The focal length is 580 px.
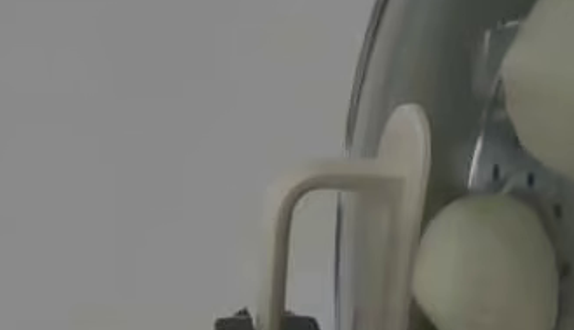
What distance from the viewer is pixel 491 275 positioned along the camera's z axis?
252 millimetres

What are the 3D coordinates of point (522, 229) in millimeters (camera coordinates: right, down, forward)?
(102, 28, 258)

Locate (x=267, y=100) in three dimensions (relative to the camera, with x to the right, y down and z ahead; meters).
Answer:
(-0.018, -0.055, 0.499)

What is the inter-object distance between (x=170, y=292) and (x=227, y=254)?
0.06 m

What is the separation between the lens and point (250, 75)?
493 millimetres

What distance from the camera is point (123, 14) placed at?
46.2 cm

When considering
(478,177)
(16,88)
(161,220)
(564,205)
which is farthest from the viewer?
(161,220)

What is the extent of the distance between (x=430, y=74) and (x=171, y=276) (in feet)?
1.05

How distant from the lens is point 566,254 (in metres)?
0.25

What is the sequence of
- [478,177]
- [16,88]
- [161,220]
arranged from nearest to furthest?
[478,177] < [16,88] < [161,220]

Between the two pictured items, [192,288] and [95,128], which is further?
[192,288]

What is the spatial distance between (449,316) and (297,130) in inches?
10.82

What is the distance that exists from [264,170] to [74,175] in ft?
0.54

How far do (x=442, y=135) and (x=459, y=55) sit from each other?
4.0 centimetres

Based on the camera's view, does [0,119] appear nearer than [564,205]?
No

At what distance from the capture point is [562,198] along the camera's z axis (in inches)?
10.00

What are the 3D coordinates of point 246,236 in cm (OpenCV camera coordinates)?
(-3.7, 6.4, 51.4)

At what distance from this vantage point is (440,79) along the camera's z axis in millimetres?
273

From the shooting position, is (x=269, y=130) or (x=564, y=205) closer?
(x=564, y=205)

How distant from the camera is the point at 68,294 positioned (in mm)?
485

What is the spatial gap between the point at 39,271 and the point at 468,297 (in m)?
0.37

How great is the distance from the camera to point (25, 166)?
1.512 feet

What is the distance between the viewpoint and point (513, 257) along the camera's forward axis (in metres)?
0.25
